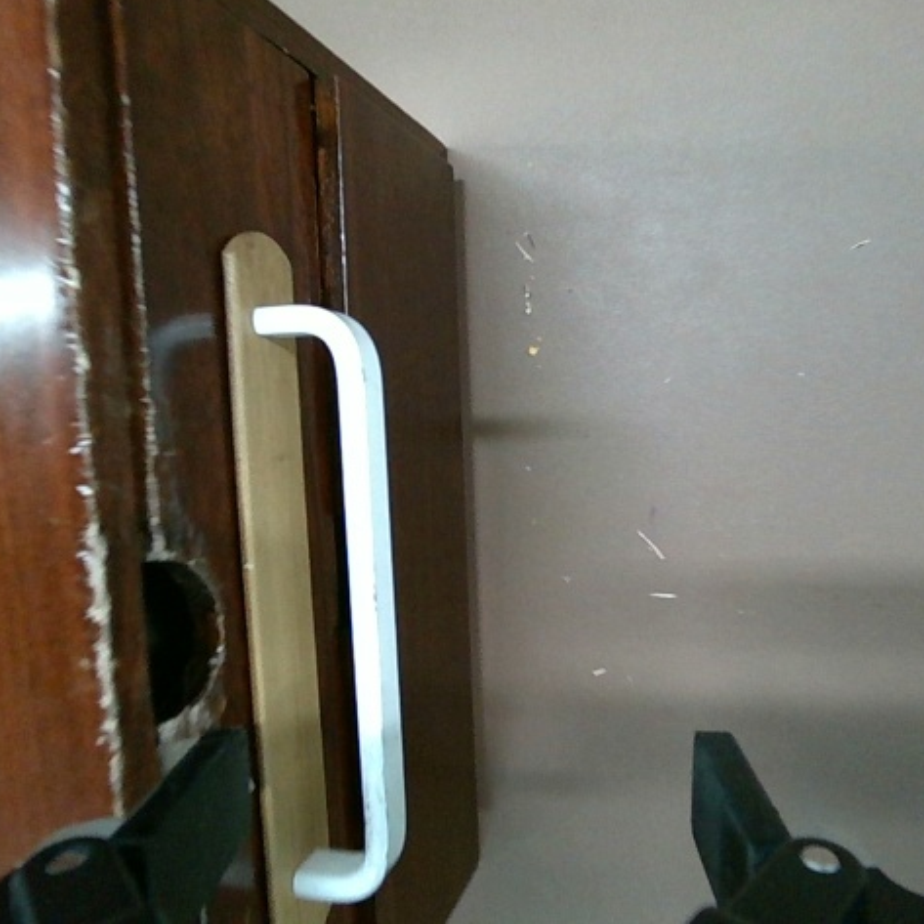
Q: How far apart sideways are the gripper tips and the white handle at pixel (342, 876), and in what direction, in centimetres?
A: left by 3.8 centimetres
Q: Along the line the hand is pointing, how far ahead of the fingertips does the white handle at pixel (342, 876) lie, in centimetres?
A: 3.7 centimetres
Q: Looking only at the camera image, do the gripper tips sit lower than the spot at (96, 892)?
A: no
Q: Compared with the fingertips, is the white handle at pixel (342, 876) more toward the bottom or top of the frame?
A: bottom
